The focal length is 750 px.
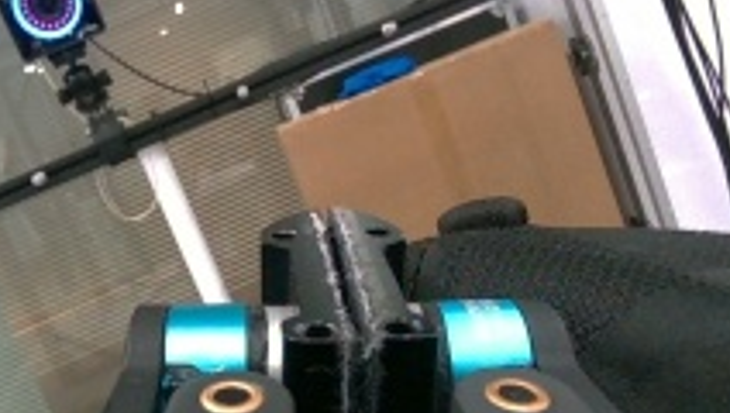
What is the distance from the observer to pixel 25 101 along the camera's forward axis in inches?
87.88

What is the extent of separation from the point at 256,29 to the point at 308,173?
2.820ft

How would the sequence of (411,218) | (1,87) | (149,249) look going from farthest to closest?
(149,249) → (1,87) → (411,218)

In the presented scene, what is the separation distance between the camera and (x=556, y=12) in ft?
6.674

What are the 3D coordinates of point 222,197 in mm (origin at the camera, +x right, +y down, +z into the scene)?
(-475, -29, 2439)

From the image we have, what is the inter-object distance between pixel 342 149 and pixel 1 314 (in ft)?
4.365

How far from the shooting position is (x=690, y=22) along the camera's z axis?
1235mm

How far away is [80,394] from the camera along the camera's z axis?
2.409m

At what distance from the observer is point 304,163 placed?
185.6 cm

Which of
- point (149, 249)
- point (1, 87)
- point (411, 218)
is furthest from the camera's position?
point (149, 249)

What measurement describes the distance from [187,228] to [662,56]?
124.9cm

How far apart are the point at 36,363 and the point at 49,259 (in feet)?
1.169

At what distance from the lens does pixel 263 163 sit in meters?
2.467

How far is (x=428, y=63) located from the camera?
193.7cm

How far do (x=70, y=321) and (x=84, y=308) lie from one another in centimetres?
6.6

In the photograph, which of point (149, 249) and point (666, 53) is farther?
point (149, 249)

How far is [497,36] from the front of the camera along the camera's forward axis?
1.950 metres

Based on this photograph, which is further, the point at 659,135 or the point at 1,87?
the point at 1,87

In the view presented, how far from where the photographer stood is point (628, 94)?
1931 mm

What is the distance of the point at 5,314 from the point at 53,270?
0.221 m

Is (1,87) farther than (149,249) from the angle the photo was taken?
No

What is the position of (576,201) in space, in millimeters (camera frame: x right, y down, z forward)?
(515, -11, 1968)

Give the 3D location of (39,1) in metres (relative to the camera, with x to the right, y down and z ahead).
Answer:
(-0.428, -0.272, 0.943)
